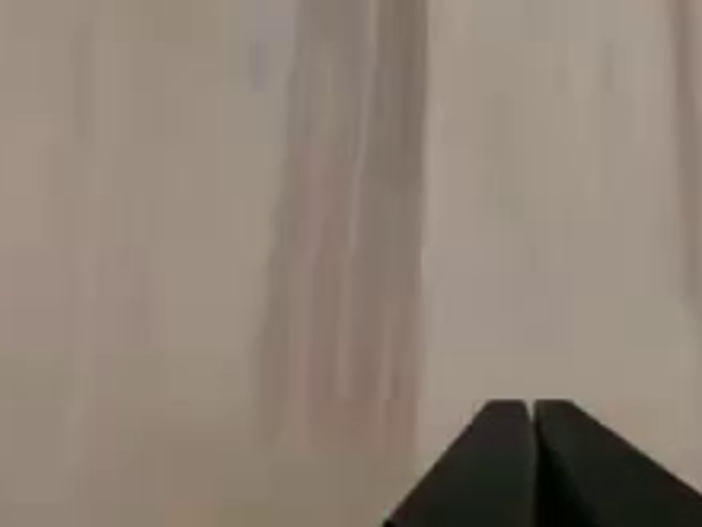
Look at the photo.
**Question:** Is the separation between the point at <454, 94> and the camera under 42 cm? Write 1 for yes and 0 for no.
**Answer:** 1

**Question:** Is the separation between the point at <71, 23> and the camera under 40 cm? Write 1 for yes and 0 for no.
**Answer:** 1

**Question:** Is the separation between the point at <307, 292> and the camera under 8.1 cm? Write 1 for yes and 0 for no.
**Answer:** 0

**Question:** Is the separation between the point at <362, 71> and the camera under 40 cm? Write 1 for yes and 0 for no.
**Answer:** 1

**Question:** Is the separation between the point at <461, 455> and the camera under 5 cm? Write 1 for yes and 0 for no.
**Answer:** 0

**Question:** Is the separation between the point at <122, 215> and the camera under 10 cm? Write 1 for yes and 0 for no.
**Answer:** 0

